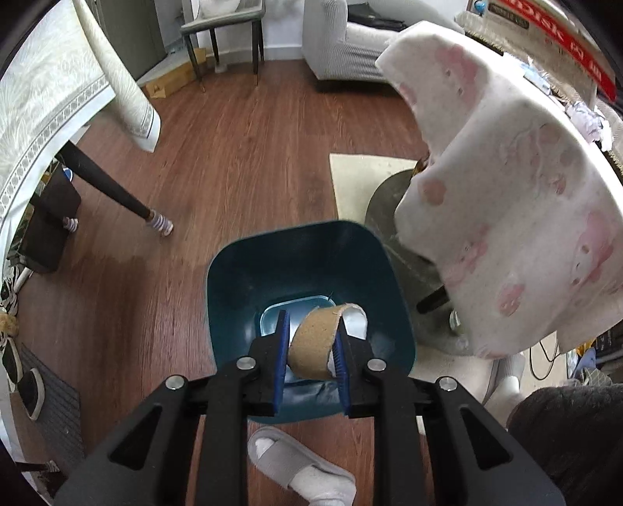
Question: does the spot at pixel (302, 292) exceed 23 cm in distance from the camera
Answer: Yes.

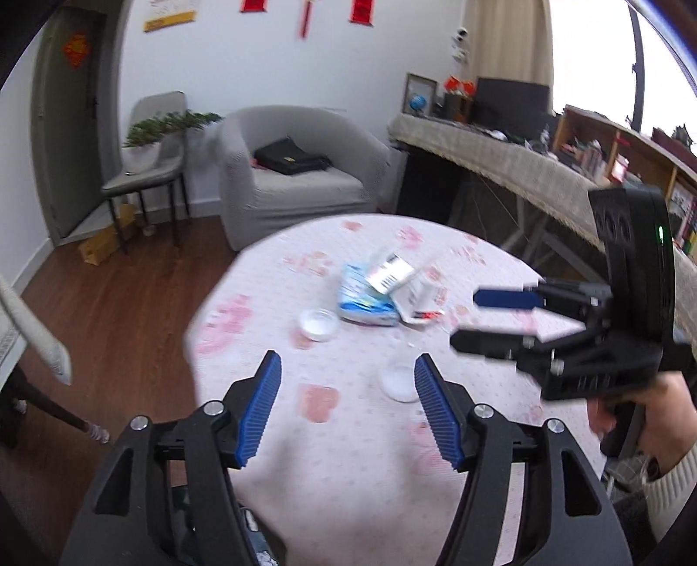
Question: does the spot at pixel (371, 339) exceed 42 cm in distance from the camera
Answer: No.

